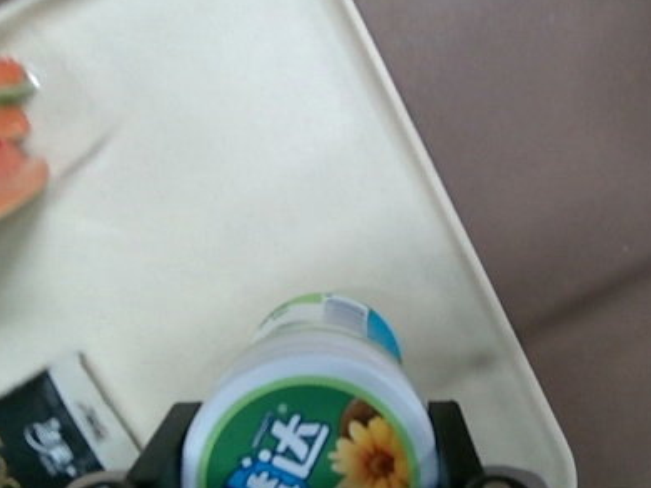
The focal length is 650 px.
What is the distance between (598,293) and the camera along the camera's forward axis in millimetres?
235

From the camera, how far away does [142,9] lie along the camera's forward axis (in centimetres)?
23.7

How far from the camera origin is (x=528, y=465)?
0.242 metres

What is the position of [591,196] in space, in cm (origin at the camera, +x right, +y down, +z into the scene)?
(9.8, -1.8, 23.0)

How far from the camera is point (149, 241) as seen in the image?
248 mm

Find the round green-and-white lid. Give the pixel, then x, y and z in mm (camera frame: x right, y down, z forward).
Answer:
(307, 478), at (-3, 48, 136)

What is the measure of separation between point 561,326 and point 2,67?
0.226 m

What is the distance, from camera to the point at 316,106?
23.5cm

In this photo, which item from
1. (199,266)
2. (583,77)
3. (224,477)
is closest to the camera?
(224,477)

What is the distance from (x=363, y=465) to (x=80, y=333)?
0.159 meters

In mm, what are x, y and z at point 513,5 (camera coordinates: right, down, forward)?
(68, -86, 224)

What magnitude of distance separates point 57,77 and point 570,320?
0.213 metres

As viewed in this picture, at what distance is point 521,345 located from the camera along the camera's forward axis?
24.0 centimetres

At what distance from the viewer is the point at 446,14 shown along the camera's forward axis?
22.7 cm

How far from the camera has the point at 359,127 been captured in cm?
23.4

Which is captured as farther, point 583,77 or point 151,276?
point 151,276

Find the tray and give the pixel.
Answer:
(237, 122)

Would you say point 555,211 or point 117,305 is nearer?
point 555,211

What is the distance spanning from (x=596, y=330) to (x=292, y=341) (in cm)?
14.3
